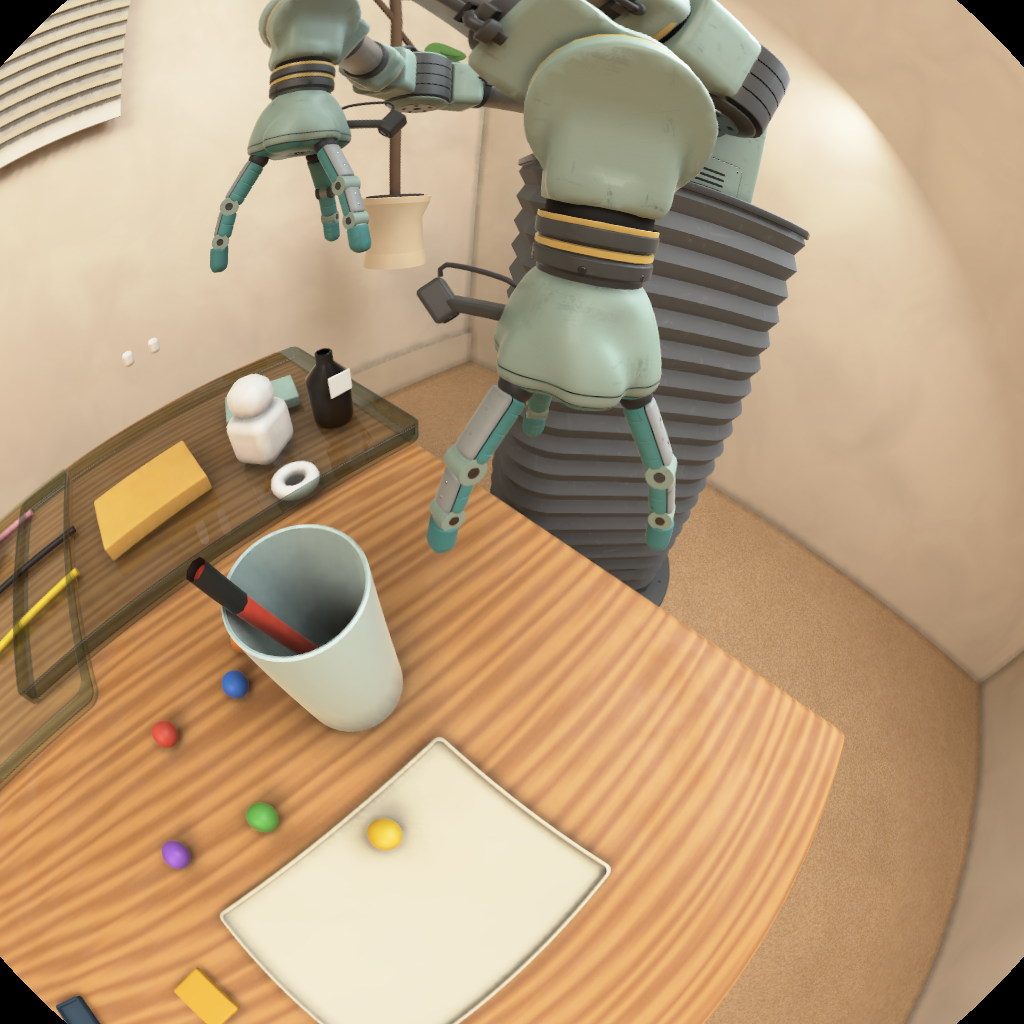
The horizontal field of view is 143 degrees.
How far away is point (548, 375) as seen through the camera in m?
0.178

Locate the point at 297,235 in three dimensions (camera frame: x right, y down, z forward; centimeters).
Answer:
(-79.1, -102.0, 112.1)

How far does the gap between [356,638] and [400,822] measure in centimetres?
14.2

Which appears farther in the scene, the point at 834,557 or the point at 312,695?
the point at 834,557

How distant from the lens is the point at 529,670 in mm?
291

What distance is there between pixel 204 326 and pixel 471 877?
1.623 meters

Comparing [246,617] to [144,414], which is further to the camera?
[144,414]

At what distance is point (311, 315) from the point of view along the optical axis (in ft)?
4.534

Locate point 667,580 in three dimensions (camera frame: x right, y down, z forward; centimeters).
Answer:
(39.4, 17.3, 97.5)

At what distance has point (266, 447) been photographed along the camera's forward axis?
15.38 inches

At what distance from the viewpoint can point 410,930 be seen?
148 mm

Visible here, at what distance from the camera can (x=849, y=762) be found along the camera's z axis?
809mm

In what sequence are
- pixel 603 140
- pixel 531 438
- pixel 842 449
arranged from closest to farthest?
pixel 603 140 < pixel 531 438 < pixel 842 449

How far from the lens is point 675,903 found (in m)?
0.167

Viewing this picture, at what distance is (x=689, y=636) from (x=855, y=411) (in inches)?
55.01

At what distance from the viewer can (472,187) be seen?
1.545 metres

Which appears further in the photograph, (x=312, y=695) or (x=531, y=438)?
(x=531, y=438)

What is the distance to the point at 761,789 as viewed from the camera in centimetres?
22.3

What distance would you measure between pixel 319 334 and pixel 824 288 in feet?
6.305

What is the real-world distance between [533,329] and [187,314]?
1.493 meters

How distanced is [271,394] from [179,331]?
45.90 inches

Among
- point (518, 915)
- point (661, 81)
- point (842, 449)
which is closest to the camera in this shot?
point (661, 81)

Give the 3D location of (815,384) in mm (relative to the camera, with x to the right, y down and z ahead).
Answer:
(1095, -460, 1142)
